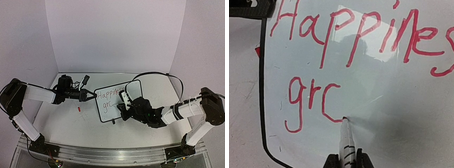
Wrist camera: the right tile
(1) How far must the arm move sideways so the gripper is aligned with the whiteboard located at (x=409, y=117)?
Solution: I'd say 4.4 centimeters to the right.
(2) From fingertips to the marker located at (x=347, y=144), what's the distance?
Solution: I'd put it at 1.1 centimeters.
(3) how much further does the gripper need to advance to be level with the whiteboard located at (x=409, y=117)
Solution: 3.6 centimeters more.
